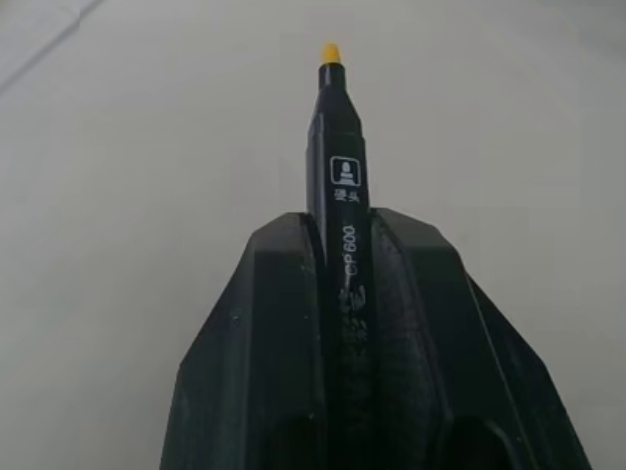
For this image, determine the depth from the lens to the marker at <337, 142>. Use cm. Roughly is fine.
It's about 10 cm away.
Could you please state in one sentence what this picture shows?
The picture shows a dark gripper holding a black marker with a yellow tip against a plain, pale surface.
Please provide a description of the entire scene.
A dark gripper extends from the bottom of the image, with a black marker held between its two jaws. The marker has a yellow tip pointing toward the top of the image, and white markings, including the text "CP600", are printed on its body. The background is a plain, pale surface with a faint line in the upper left corner.
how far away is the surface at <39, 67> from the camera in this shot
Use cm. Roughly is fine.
Roughly 16 cm from the viewpoint.
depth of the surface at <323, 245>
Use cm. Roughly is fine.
It's roughly 9 cm from the lens.
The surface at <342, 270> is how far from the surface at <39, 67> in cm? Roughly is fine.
~12 cm
